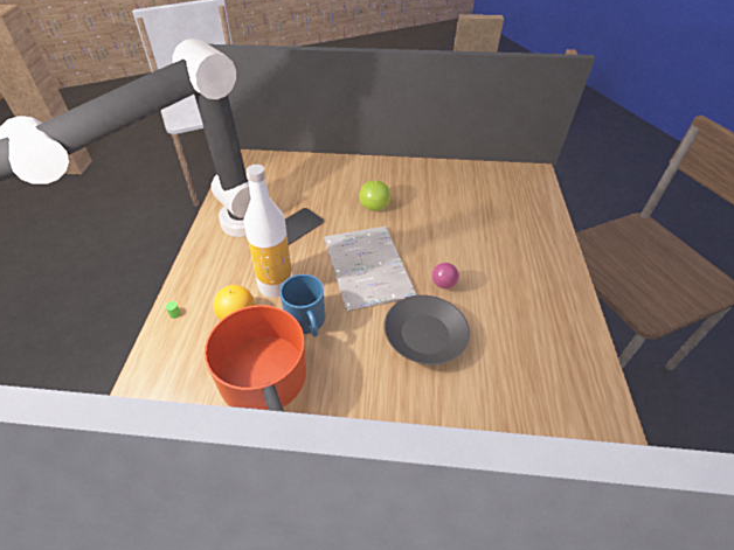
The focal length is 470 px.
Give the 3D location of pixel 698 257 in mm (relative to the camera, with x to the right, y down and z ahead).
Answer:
(1097, -60, 1625)

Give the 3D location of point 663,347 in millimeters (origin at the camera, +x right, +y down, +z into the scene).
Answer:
(1166, 284, 1937)

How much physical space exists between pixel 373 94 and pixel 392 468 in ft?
3.689

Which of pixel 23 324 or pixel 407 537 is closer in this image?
pixel 407 537

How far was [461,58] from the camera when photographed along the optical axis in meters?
1.136

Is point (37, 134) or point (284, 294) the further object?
point (284, 294)

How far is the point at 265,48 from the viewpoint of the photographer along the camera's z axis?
114.4 centimetres

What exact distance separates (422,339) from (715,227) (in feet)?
7.324

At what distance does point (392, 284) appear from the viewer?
1015 mm

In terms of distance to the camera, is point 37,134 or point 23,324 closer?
point 37,134

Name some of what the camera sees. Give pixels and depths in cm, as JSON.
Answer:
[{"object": "plate", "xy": [427, 329], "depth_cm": 94.5}, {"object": "bottle", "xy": [267, 236], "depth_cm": 86.4}, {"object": "pot", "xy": [257, 357], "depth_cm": 89.1}, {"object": "mug", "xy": [304, 296], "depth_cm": 97.3}]

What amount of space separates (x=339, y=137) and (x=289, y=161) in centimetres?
15.9

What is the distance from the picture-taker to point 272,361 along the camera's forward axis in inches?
34.93

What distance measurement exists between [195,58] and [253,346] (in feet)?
1.757

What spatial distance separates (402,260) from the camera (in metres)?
1.076

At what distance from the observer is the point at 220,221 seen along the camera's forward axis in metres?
1.109

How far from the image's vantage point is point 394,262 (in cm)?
105.9

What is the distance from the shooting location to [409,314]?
3.169ft
